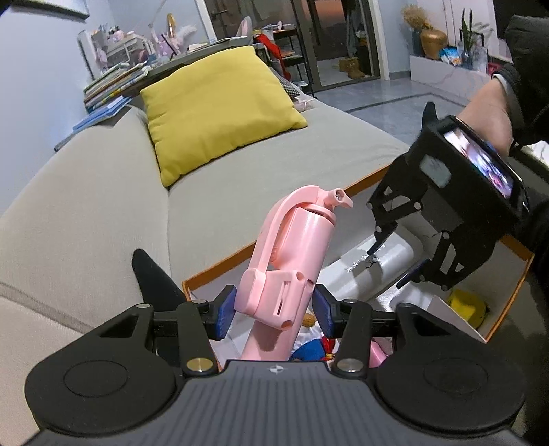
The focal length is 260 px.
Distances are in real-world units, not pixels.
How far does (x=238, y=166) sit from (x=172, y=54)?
131.4cm

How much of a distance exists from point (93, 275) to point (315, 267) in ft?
0.972

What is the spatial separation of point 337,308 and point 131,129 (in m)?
0.786

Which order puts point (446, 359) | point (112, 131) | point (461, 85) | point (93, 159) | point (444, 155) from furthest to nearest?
point (461, 85)
point (112, 131)
point (93, 159)
point (444, 155)
point (446, 359)

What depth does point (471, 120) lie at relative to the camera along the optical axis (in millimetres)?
158

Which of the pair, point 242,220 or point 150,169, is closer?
point 242,220

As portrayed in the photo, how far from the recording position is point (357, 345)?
70 mm

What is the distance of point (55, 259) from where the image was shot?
0.773 feet

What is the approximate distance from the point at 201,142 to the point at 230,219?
284 millimetres

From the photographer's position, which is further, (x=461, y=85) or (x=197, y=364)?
(x=461, y=85)

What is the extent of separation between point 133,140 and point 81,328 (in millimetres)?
569

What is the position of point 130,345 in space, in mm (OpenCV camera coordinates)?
(-42, 33, 62)

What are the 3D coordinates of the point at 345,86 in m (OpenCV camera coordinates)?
(0.729, -1.515, 2.326)

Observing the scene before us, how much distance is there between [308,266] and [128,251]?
33.5 cm

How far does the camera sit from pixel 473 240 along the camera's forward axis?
0.177 metres

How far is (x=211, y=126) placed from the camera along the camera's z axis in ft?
2.096

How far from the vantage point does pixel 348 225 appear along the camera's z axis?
314 millimetres

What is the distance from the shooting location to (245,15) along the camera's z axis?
207.9 cm

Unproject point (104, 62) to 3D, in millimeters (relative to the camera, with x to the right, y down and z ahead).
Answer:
(-825, -816, 835)

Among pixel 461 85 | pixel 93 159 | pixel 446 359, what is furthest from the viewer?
pixel 461 85

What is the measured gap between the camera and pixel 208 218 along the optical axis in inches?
19.85

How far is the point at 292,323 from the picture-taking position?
5.00 inches

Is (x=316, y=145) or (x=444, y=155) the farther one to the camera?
(x=316, y=145)
